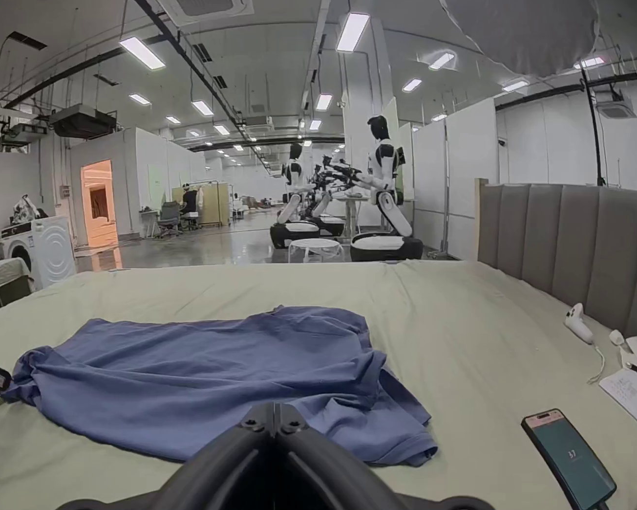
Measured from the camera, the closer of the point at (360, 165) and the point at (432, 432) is the point at (432, 432).
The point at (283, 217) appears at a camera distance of 4.17m.
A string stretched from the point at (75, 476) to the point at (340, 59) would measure 7.57m.
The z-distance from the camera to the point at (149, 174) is 6.68m.
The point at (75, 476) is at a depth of 0.14m.
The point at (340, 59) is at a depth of 5.78m.
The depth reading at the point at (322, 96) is 6.84m.
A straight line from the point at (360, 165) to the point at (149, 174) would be 5.65m long.
